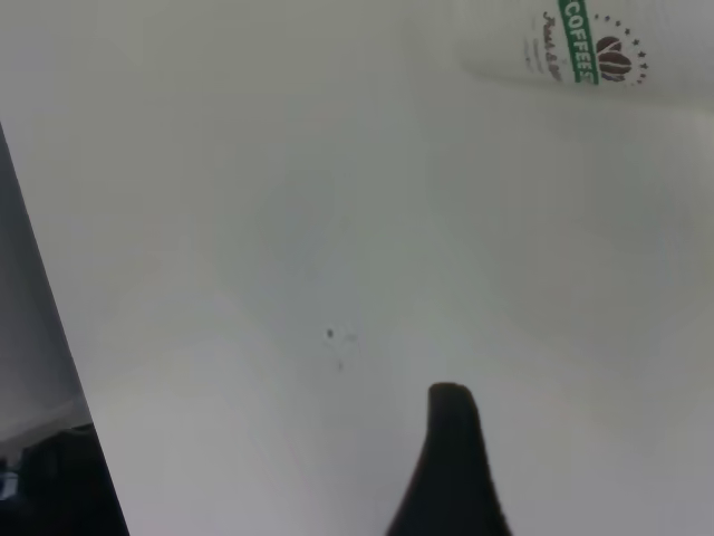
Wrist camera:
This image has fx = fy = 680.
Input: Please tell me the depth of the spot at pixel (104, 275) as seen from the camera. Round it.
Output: That's 49 centimetres.
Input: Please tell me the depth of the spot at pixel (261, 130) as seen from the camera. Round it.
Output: That's 43 centimetres.
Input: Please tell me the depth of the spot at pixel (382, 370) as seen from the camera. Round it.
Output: That's 42 centimetres.
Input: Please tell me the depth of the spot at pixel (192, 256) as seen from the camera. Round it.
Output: That's 46 centimetres.
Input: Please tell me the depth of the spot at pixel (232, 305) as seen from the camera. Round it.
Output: That's 45 centimetres.
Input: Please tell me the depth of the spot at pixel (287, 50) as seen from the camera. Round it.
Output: That's 42 centimetres.
